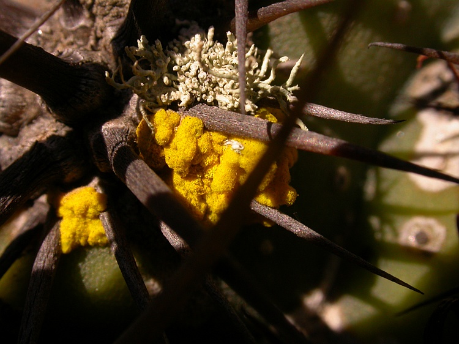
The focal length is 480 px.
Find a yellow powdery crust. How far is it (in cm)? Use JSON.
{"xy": [212, 163], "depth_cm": 4.4}
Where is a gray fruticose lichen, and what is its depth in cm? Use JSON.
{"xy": [201, 73], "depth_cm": 4.4}
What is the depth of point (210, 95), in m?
0.044
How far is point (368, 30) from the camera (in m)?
0.058
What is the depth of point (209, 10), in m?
0.050
